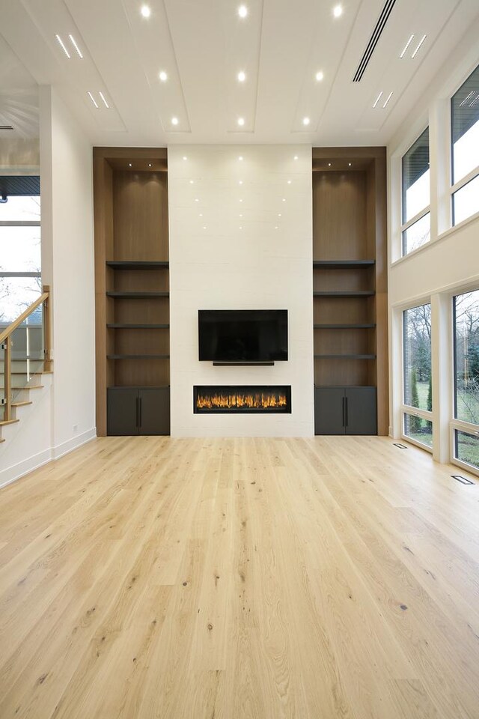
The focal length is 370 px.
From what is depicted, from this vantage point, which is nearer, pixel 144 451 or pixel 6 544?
pixel 6 544

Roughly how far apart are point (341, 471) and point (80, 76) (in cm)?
518

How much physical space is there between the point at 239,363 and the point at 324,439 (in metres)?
1.66

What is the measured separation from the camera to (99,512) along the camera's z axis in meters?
2.80

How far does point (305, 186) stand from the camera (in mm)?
5645

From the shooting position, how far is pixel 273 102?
4.63 metres

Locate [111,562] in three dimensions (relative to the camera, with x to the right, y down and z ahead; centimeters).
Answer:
(-71, 113, 209)

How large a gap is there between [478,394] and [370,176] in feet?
12.9

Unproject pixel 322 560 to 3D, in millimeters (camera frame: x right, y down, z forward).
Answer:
(468, 1126, 2096)

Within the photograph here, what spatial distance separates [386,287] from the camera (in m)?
5.69

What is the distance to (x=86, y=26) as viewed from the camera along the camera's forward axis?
3.55 m

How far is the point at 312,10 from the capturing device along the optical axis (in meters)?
3.38

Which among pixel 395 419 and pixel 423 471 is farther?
pixel 395 419

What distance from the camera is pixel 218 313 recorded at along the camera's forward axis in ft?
18.3

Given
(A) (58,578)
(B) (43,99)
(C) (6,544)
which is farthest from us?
(B) (43,99)

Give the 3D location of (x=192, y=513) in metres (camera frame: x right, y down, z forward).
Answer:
(-0.35, 1.14, 2.78)

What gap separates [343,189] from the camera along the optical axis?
20.0 feet

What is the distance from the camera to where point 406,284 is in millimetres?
5027

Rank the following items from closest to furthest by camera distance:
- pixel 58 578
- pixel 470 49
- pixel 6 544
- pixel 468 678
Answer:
pixel 468 678, pixel 58 578, pixel 6 544, pixel 470 49

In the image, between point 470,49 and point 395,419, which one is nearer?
point 470,49

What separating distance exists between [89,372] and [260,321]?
262cm

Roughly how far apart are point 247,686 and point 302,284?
16.5ft

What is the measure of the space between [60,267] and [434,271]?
174 inches
